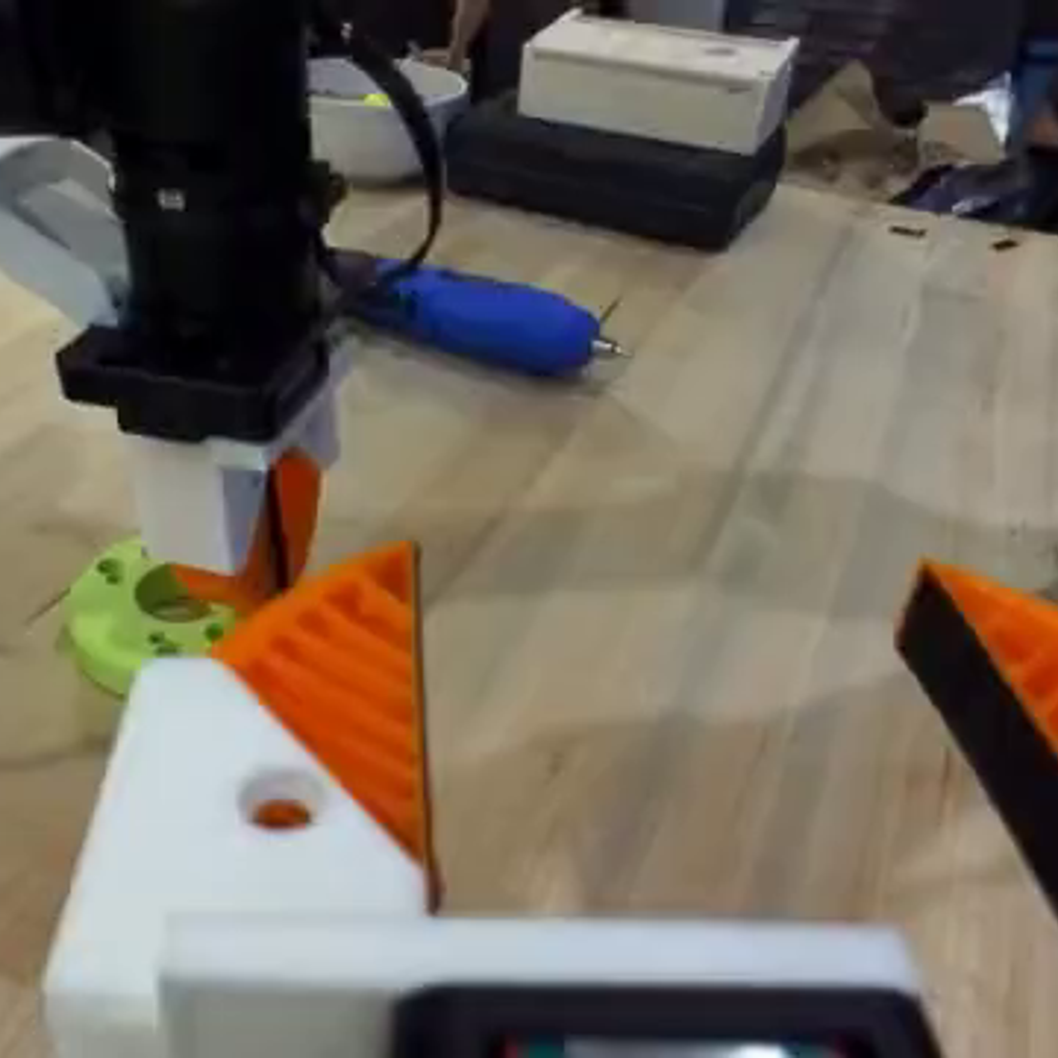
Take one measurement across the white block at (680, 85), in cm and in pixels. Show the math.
True size: about 19.2 cm
Endpoints: (525, 66), (784, 98)
Size in pixels = sqrt((784 - 525)^2 + (98 - 66)^2) = 261 px
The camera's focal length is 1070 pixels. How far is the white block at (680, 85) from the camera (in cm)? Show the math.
Distance = focal length * true size / size in pixels = 1070 * 19.2 / 261 = 78.7 cm
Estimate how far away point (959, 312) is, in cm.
71.0
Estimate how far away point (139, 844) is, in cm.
12.5
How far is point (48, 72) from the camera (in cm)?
26.3
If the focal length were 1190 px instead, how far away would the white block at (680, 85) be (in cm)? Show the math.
Distance = focal length * true size / size in pixels = 1190 * 19.2 / 261 = 87.5 cm
